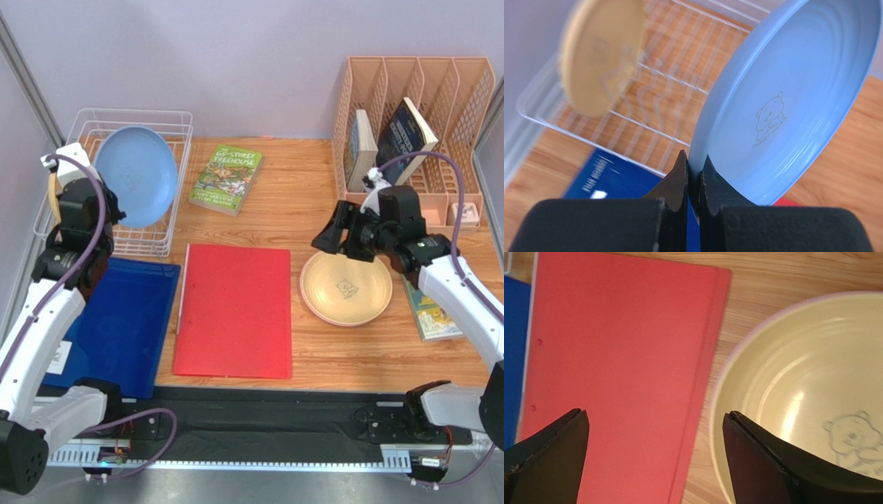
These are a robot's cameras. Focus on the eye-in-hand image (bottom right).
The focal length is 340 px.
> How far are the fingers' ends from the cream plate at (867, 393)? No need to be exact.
18 centimetres
